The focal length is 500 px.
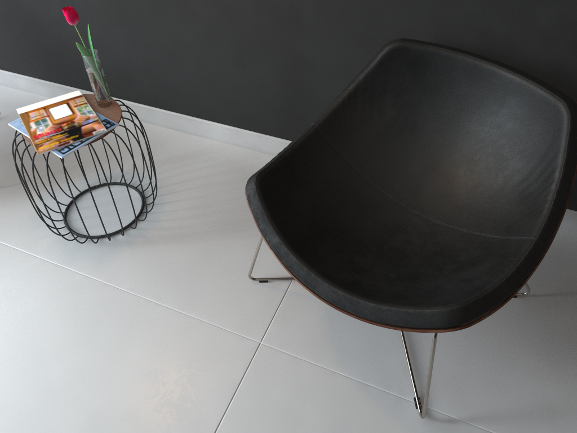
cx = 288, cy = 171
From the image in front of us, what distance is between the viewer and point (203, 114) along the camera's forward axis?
88.8 inches

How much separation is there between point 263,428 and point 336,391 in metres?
0.23

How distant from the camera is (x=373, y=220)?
1532mm

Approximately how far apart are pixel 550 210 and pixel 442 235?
301mm

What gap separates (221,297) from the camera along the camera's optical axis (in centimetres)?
166

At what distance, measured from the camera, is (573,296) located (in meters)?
1.65

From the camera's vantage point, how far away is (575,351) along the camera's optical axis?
150 centimetres

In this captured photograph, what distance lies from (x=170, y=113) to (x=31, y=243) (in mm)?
820

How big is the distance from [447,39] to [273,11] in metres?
0.62

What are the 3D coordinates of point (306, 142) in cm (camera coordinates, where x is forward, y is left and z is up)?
(158, -6, 9)

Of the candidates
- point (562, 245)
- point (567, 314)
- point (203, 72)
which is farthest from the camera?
point (203, 72)

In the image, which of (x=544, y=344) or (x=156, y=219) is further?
(x=156, y=219)

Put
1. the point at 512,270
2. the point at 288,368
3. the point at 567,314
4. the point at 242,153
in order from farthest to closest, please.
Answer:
the point at 242,153 > the point at 567,314 > the point at 288,368 > the point at 512,270

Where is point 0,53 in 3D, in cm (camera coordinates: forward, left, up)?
(256, 148, 61)

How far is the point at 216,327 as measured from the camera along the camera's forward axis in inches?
62.1

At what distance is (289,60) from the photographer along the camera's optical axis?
1.89 metres

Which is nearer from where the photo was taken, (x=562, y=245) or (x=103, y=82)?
(x=103, y=82)

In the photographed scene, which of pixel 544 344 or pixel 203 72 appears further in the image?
pixel 203 72

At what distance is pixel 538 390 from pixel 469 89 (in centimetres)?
89

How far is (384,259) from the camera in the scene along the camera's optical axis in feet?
4.63

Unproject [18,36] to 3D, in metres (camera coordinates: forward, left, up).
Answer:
(2.43, 1.31, 0.66)

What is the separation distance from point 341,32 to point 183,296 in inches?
41.4

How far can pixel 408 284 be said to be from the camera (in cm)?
130
